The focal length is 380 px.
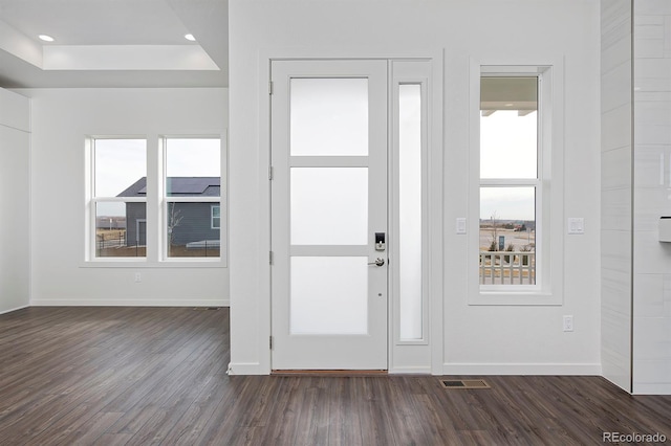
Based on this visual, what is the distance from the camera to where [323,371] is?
2949 mm

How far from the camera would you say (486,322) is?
2.96 meters

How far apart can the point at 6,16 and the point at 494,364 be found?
576 cm

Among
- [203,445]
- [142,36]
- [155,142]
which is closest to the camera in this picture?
[203,445]

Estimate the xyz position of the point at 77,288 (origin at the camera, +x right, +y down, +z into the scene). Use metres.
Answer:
(-3.58, 0.91, 5.23)

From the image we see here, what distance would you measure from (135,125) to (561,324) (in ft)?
17.9

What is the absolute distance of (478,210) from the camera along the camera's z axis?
2957 mm

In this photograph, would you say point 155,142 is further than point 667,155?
Yes

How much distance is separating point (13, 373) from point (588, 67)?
5094 mm

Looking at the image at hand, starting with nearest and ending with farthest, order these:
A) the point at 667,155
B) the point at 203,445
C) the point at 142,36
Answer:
1. the point at 203,445
2. the point at 667,155
3. the point at 142,36

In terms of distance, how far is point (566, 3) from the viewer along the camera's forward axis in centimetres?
293

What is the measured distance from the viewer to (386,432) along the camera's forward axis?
2150 millimetres

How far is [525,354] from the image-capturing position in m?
2.96

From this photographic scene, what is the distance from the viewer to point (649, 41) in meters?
2.62

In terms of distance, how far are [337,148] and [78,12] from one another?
3.16 m

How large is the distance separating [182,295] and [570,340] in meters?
4.56

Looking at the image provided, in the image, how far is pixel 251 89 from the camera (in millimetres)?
2943

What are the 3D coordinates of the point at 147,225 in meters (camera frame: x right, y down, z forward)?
(-2.59, 0.04, 5.21)

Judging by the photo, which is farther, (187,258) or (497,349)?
(187,258)

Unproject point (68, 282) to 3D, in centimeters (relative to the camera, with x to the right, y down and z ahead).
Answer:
(-369, 82, 523)

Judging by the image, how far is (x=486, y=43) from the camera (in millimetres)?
2947

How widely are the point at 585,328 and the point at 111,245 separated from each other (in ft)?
18.7

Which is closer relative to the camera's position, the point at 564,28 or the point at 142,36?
the point at 564,28
